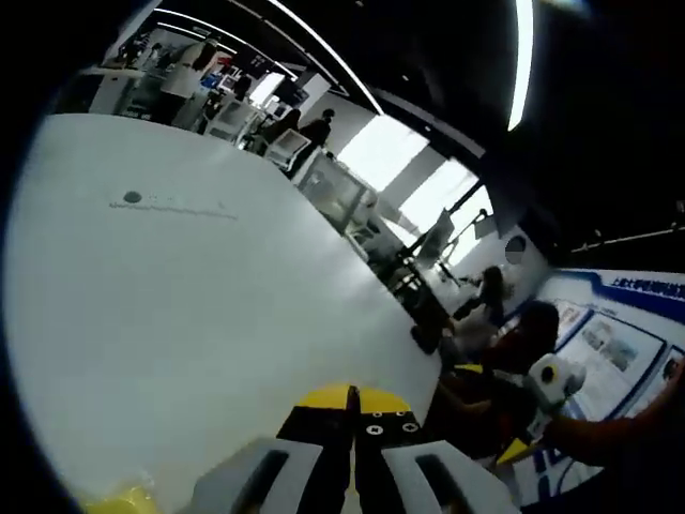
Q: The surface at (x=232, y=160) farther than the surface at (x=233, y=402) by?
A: around 0.5 metres
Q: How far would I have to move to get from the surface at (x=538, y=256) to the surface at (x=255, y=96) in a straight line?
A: around 8.1 metres
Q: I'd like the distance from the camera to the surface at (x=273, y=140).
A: around 2.4 metres
